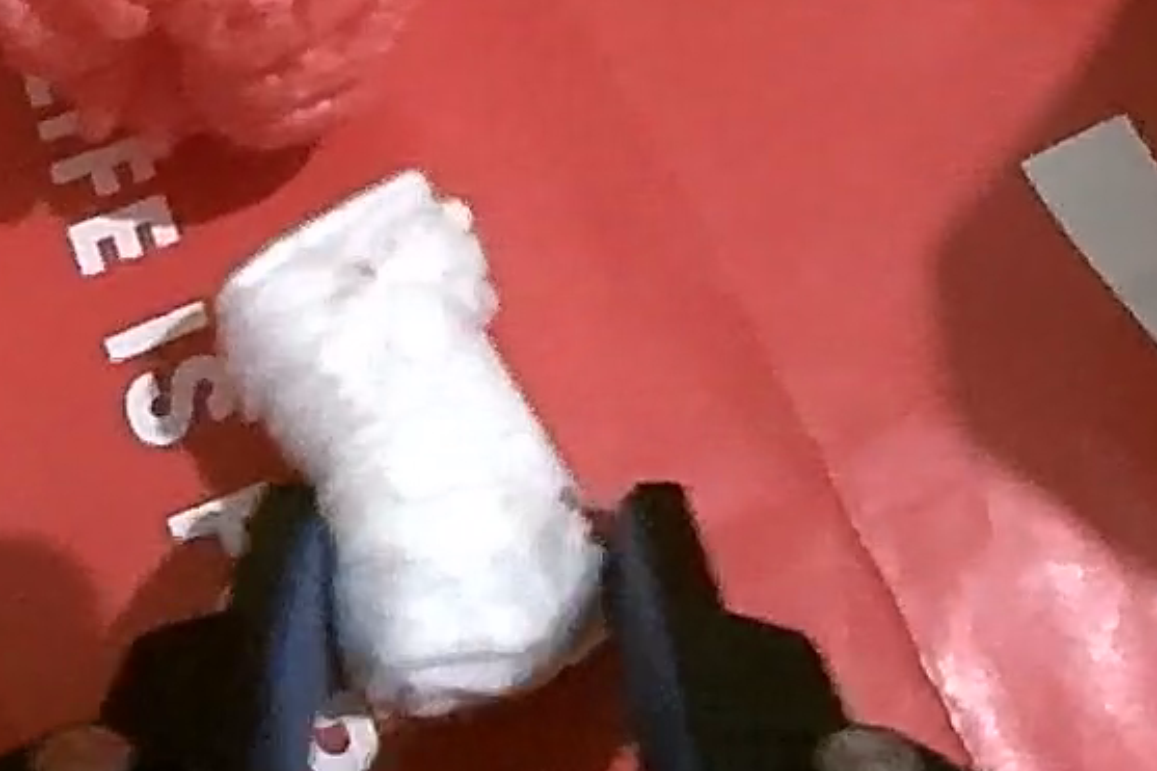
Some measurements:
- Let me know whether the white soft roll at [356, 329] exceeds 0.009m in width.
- Yes
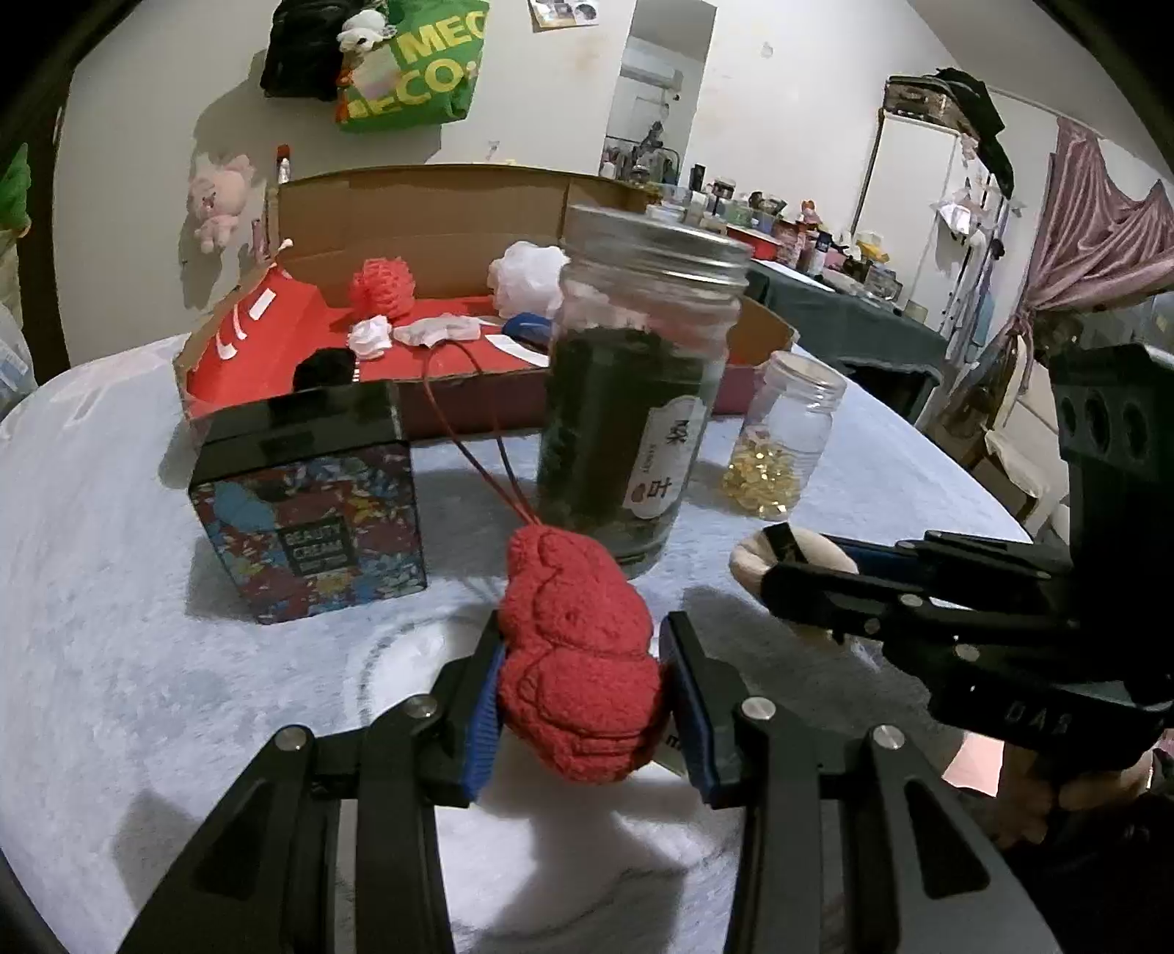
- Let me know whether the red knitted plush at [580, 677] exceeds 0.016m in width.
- Yes
